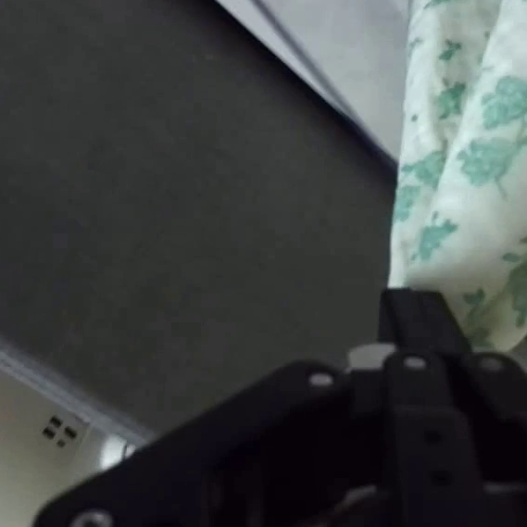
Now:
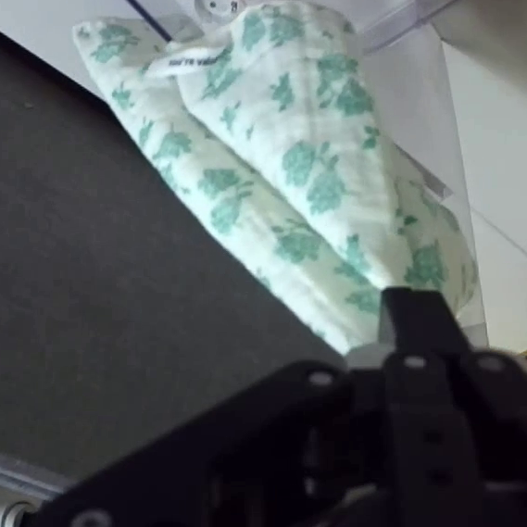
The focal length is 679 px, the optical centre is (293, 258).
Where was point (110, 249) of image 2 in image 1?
[262, 218]
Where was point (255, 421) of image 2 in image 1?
on the gripper
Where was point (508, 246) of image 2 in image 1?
out of view
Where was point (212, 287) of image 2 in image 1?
[359, 275]
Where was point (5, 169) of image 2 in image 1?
[175, 121]
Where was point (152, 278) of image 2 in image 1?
[298, 255]
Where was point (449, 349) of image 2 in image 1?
on the gripper
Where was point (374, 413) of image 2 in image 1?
on the gripper
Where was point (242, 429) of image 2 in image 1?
on the gripper
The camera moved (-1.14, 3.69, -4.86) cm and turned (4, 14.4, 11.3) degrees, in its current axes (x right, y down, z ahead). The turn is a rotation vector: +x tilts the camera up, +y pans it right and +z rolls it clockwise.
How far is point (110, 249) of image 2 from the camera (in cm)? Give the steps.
In image 1: (262, 218)
Lens distortion: small
Corrected for the turn = (262, 218) rotated by (-4, -14.4, -11.3) degrees = (84, 289)
Shift in y = 289 - 249 = 40 px
Pixels from centre = 289 - 258 = 31 px
Depth = (focal length * move down - pixels from centre * move ahead) / shift = (679 * 3.69 - 31 * (-4.86)) / 40 = (2505.51 - (-150.66)) / 40 = 2656.17 / 40 = 66.4 cm
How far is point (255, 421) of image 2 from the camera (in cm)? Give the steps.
In image 1: it moves with the camera, so can't triangulate
Depth by eye ~ 10.7 cm
